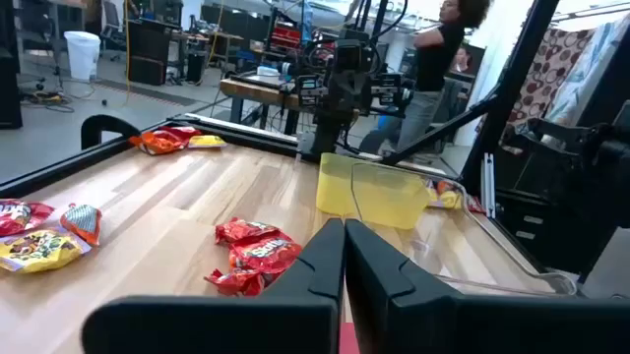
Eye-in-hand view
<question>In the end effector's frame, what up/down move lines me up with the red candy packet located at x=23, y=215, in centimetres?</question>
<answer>You'd move 9.4 centimetres down.</answer>
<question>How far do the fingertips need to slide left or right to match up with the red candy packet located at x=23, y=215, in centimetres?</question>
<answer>About 32.0 centimetres left, I think.</answer>
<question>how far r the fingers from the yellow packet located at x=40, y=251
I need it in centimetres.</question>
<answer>I estimate 33.0 centimetres.</answer>
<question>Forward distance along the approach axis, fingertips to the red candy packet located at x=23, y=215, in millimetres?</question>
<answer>Approximately 201 millimetres.</answer>
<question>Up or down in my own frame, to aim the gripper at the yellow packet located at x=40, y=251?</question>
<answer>Move down.</answer>
